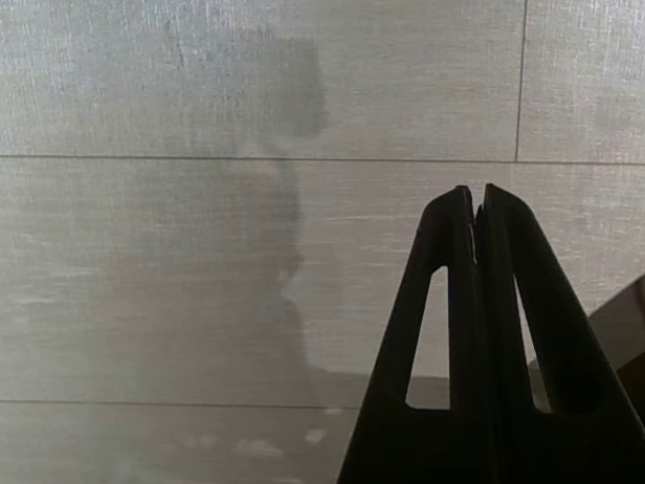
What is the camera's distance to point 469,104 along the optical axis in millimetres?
429

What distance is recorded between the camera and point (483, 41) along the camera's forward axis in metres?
0.413

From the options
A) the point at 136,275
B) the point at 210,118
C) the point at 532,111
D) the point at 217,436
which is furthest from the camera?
the point at 217,436

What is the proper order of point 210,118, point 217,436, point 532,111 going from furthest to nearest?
point 217,436 → point 210,118 → point 532,111

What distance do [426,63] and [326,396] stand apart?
0.260m

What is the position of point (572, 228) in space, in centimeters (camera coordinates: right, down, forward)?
(17.1, -0.9, 44.9)

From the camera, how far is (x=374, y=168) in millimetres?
454

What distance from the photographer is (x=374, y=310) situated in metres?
0.493

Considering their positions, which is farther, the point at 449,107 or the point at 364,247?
the point at 364,247

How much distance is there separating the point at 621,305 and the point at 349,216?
20.3 cm

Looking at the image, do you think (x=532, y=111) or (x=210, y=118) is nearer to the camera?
(x=532, y=111)

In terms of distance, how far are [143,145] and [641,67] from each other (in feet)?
1.068

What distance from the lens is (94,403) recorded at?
0.560 meters

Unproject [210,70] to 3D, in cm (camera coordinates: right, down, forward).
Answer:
(-6.9, -10.9, 44.6)

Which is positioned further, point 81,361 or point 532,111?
point 81,361

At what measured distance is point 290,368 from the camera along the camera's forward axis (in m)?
0.521

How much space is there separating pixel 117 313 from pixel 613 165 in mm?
367

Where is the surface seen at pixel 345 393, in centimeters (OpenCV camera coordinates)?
(1.9, 11.5, 52.2)

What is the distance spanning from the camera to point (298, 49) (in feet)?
1.420

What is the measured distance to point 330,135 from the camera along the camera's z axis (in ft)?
1.476

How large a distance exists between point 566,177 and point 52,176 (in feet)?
1.137

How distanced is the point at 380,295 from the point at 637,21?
0.811ft

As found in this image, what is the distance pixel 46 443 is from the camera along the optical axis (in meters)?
0.582
